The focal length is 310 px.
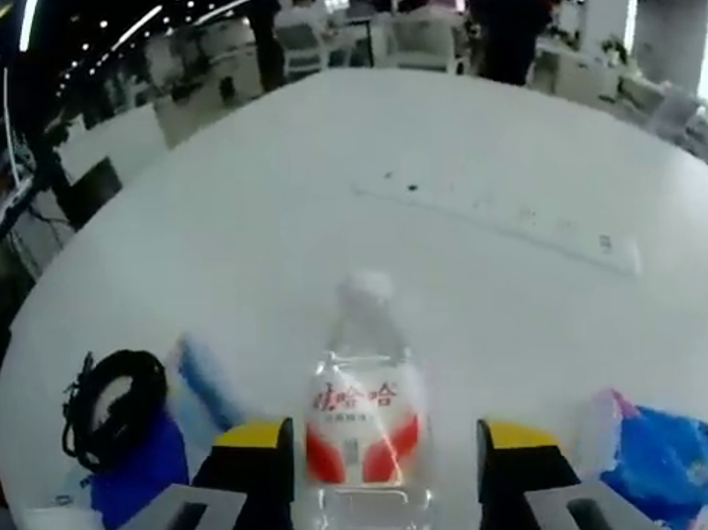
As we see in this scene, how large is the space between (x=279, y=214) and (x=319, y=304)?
12.1 centimetres

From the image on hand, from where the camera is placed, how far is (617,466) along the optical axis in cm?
7.3

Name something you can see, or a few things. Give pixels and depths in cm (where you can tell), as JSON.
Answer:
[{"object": "crumpled blue plastic bag", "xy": [666, 459]}, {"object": "white table", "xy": [345, 192], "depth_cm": 30.1}, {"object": "clear water bottle", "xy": [364, 437]}, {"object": "white power strip", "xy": [506, 214], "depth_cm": 25.2}]

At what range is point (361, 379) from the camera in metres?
0.11

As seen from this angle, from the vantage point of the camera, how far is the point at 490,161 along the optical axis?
0.32 metres

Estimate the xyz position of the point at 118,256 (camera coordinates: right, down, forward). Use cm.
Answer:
(-29.0, -1.7, 29.7)

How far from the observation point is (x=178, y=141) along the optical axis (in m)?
3.29

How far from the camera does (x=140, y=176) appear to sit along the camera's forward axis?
0.47 meters

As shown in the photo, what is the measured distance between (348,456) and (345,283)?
13.7 cm

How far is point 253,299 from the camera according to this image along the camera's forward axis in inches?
8.70

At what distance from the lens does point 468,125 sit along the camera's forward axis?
1.318 ft

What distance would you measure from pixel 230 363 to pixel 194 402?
0.04 meters

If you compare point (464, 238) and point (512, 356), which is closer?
point (512, 356)

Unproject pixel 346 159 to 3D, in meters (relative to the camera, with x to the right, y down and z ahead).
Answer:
(-0.010, -0.126, 0.352)

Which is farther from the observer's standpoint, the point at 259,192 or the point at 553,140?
the point at 553,140

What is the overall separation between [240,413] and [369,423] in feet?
0.23

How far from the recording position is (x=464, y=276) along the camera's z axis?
0.21 meters

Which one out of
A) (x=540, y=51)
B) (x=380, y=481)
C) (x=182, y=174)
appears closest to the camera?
(x=380, y=481)
